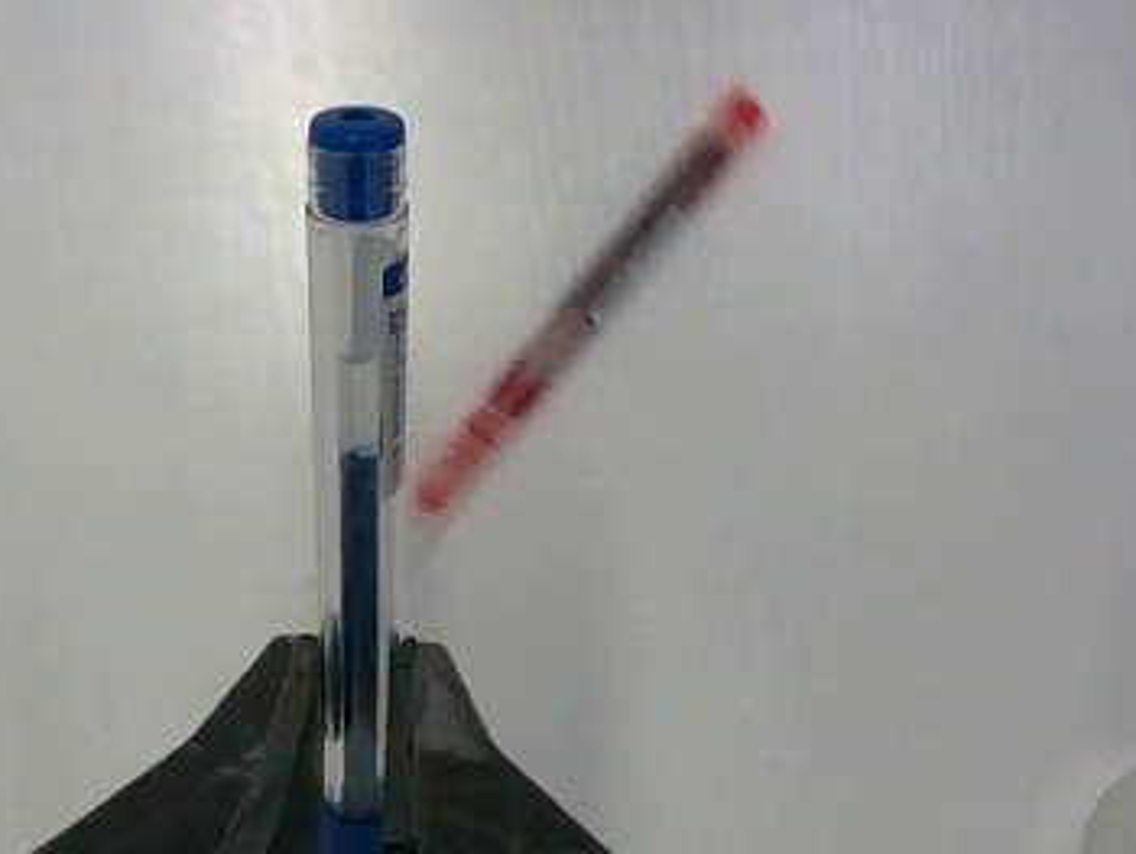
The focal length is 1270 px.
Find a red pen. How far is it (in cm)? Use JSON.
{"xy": [731, 128], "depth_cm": 28.0}
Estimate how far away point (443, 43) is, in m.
0.276
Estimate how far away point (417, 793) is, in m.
0.096
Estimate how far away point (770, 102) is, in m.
0.280
